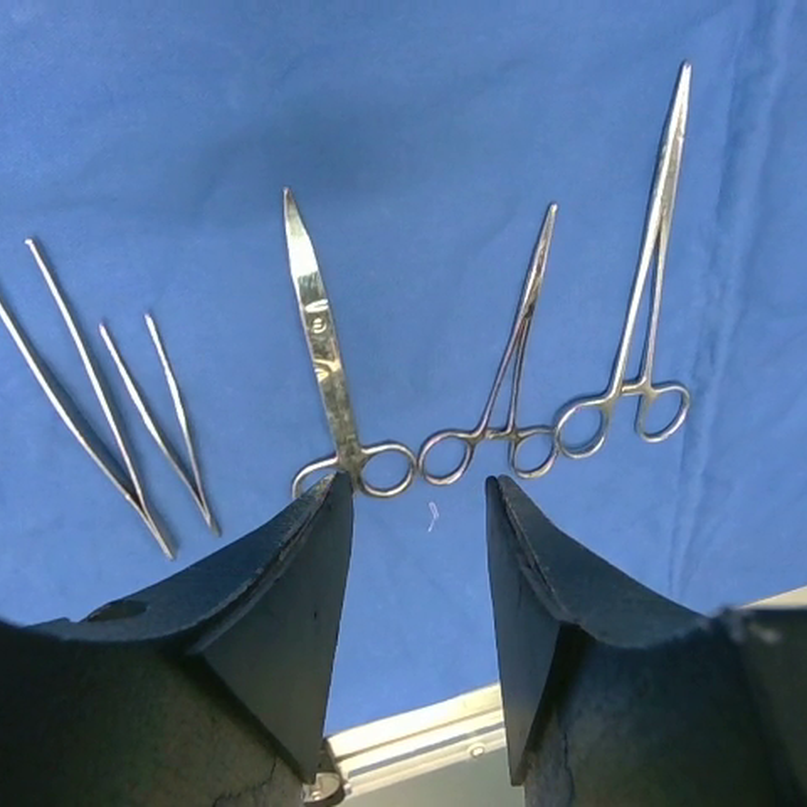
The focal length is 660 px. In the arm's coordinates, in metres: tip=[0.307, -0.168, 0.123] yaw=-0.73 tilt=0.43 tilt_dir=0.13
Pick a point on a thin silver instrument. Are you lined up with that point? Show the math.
Thin silver instrument: at (661, 200)
Where the gripper would land: (349, 306)
Offset right in the picture ≈ 0.118 m
Offset up in the picture ≈ 0.030 m
Picture right, in the arm's axes = (cos(yaw), sin(yaw)) = (cos(-0.73), sin(-0.73)) = (0.745, -0.667)
Picture up, in the arm's axes = (-sin(yaw), cos(yaw)) = (0.667, 0.745)
Move = offset right × picture right + offset up × picture up = 0.118 × (0.745, -0.667) + 0.030 × (0.667, 0.745) = (0.108, -0.056) m
Goal = tip + move = (0.307, -0.168) + (0.108, -0.056) = (0.415, -0.224) m
Distance to move = √(0.108² + (-0.056)²) = 0.122 m
Lined up (within 0.02 m)? 0.122 ≥ 0.02, so no
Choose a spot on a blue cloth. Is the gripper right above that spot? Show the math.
Blue cloth: at (135, 135)
Where the gripper would land: (349, 306)
Offset right in the picture ≈ -0.058 m
Offset up in the picture ≈ 0.061 m
Picture right, in the arm's axes = (cos(yaw), sin(yaw)) = (cos(-0.73), sin(-0.73)) = (0.745, -0.667)
Picture up, in the arm's axes = (-sin(yaw), cos(yaw)) = (0.667, 0.745)
Move = offset right × picture right + offset up × picture up = -0.058 × (0.745, -0.667) + 0.061 × (0.667, 0.745) = (-0.003, 0.084) m
Goal = tip + move = (0.307, -0.168) + (-0.003, 0.084) = (0.304, -0.084) m
Distance to move = √((-0.003)² + 0.084²) = 0.084 m
Lined up (within 0.02 m)? 0.084 ≥ 0.02, so no
